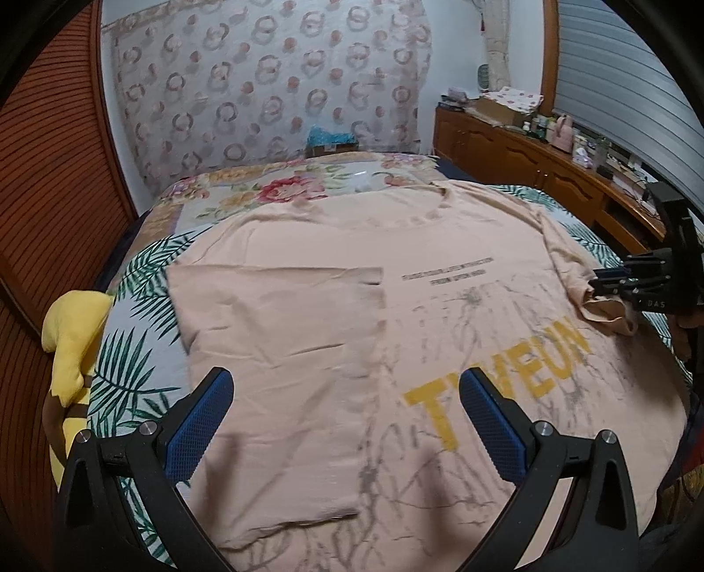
(1) Is it more than 50 cm from the camera to the point at (138, 244)? (yes/no)
Solution: yes
(2) Which object has the greater depth, the point at (355, 278) or the point at (237, 463)? Reply in plain English.
Solution: Between the point at (237, 463) and the point at (355, 278), the one that lies farther from the camera is the point at (355, 278).
(3) Range to the point at (251, 153), in centimeters? Reply in plain English.
Solution: The point at (251, 153) lies at roughly 166.5 cm from the camera.
(4) the point at (503, 298) further from lens than the point at (500, 108)
(yes/no)
Solution: no
(5) How far away from the viewer does the point at (526, 183) sit, in centimeters? Reply in plain English.
Solution: Looking through the camera, the point at (526, 183) is about 119.6 cm away.
(6) Quick check: how far is the point at (138, 244) from the point at (251, 153), in centimeters? Reply in plain English.
Solution: The distance of the point at (138, 244) from the point at (251, 153) is about 133.6 cm.
(7) Could you work out the distance between the point at (503, 298) and the point at (526, 183), in centimeters? Reply in plain English.
Solution: Going straight from the point at (503, 298) to the point at (526, 183) covers 147.1 cm.
